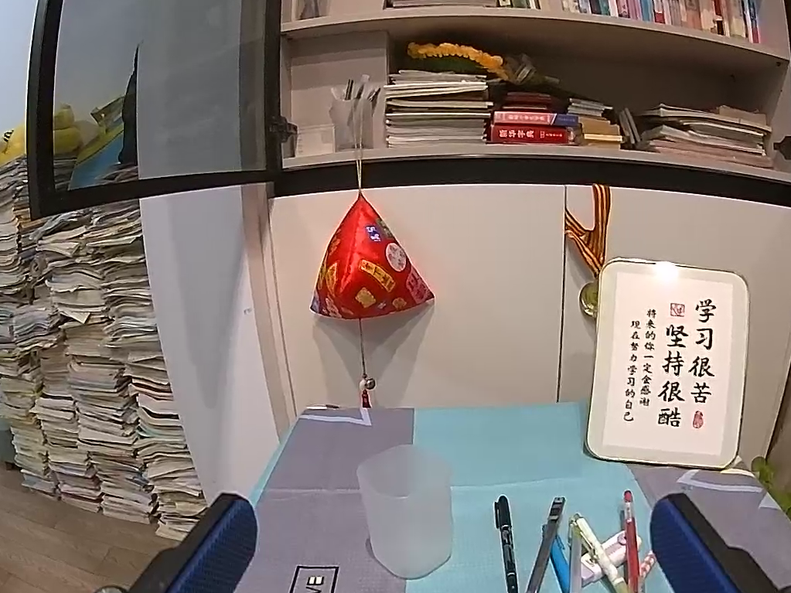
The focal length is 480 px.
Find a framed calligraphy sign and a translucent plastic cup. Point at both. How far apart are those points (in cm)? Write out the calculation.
Framed calligraphy sign: at (667, 361), depth ≈ 52.8 cm
Translucent plastic cup: at (408, 512), depth ≈ 35.3 cm
Difference across the image ≈ 30.9 cm
Depth difference = 52.8 − 35.3 = 17.5 cm
Total distance = √(difference across the image² + depth difference²) = √(30.9² + 17.5²) = 35.5 cm
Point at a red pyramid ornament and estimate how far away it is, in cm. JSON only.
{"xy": [369, 268], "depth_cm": 68.2}
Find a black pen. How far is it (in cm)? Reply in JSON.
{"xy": [508, 558], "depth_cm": 39.9}
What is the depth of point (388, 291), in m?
0.717
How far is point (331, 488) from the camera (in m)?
0.501
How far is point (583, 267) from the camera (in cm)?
80.3
